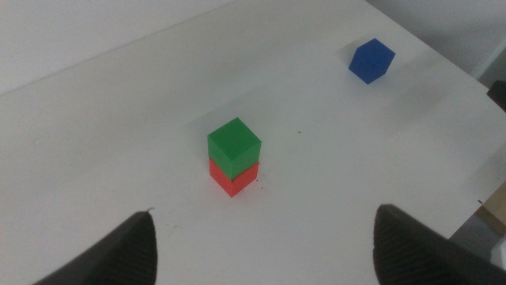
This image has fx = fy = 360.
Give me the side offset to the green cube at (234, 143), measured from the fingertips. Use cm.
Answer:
About 2.6 centimeters left, I think.
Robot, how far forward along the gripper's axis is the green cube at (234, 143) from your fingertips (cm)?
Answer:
The green cube at (234, 143) is 31.4 centimeters ahead.
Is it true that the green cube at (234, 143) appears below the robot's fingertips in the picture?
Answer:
No.
